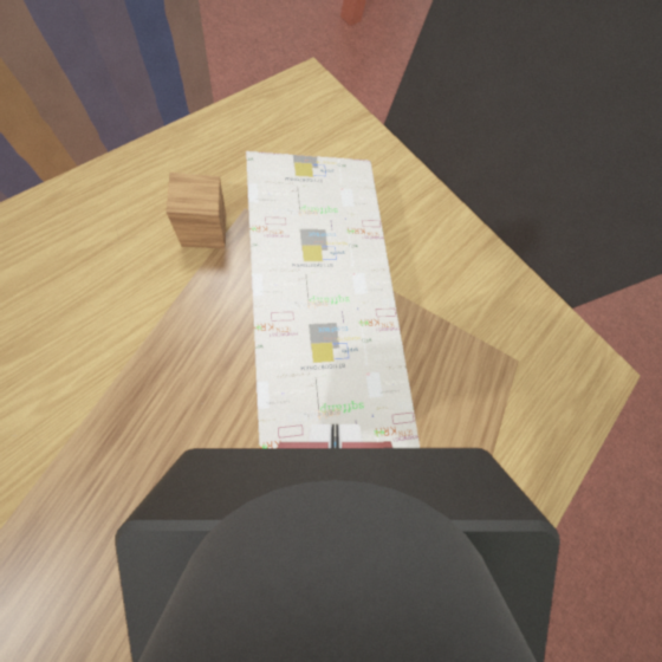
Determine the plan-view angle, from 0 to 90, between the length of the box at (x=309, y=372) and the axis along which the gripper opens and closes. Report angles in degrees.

84

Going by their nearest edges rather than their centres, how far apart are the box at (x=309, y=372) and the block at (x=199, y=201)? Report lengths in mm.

23

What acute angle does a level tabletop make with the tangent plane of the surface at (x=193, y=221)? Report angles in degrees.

90

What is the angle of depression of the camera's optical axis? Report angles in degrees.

70

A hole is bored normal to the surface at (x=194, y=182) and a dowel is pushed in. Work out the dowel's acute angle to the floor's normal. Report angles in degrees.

0

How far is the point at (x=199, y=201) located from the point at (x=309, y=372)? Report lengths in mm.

165

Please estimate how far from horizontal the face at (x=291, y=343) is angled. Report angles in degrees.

0

